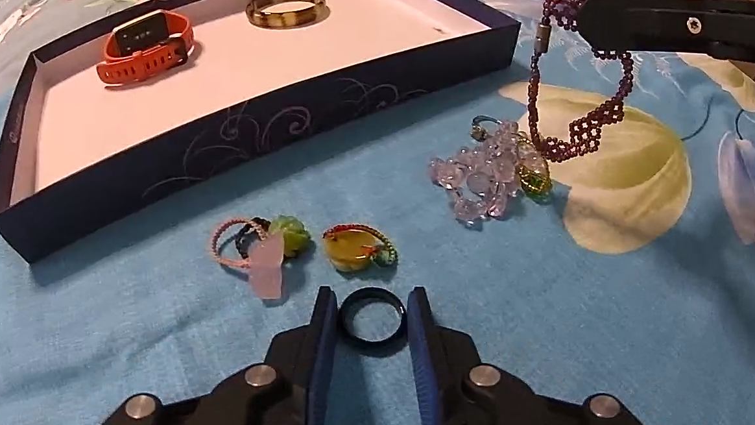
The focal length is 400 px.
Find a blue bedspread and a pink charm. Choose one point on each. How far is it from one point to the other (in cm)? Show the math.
Blue bedspread: pixel (662, 280), depth ≈ 13.6 cm
Pink charm: pixel (266, 254), depth ≈ 13.1 cm
Offset in the image plane ≈ 16.2 cm
Depth offset = 13.6 − 13.1 = 0.5 cm
Total distance = √(offset in the image plane² + depth offset²) = √(16.2² + 0.5²) = 16.2 cm
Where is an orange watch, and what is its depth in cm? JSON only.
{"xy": [136, 40], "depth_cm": 23.4}
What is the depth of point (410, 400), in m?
0.109
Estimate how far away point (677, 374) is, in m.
0.108
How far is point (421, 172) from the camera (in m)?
0.172
